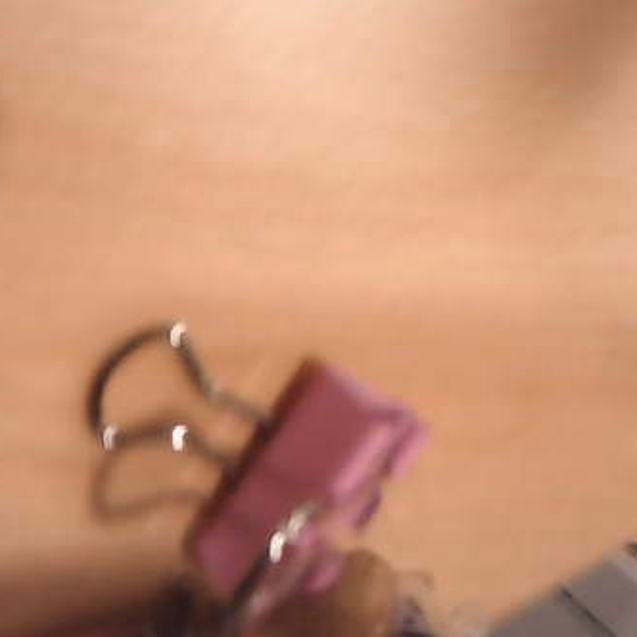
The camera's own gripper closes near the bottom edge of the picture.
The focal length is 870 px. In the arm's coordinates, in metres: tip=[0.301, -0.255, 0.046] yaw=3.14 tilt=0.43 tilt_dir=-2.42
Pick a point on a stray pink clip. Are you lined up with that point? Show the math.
Stray pink clip: pixel (306, 471)
Where the gripper would land: (268, 568)
Offset right in the picture ≈ 0.004 m
Offset up in the picture ≈ 0.014 m
Picture right, in the arm's axes = (cos(yaw), sin(yaw)) = (cos(3.14), sin(3.14)) = (-1.000, 0.002)
Picture up, in the arm's axes = (-sin(yaw), cos(yaw)) = (-0.002, -1.000)
Move = offset right × picture right + offset up × picture up = 0.004 × (-1.000, 0.002) + 0.014 × (-0.002, -1.000) = (-0.004, -0.014) m
Goal = tip + move = (0.301, -0.255) + (-0.004, -0.014) = (0.297, -0.269) m
Length of the move = √((-0.004)² + (-0.014)²) = 0.015 m
Lined up (within 0.02 m)? 0.015 < 0.02, so yes
